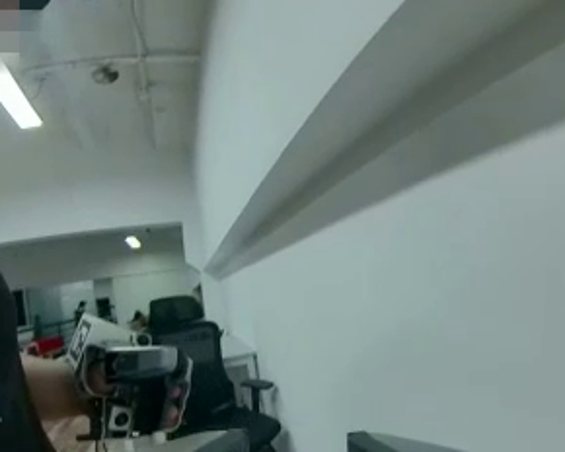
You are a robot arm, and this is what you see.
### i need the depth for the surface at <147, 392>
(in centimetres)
29 centimetres or so.

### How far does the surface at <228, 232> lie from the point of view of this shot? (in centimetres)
Roughly 149 centimetres.

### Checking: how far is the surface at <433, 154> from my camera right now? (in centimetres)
Roughly 49 centimetres from the viewpoint.

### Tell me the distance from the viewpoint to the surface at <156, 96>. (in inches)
The camera is 107 inches from the surface at <156, 96>.

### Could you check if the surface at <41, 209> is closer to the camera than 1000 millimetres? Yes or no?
No.

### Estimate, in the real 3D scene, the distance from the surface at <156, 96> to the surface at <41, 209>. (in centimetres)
I'd say 191 centimetres.

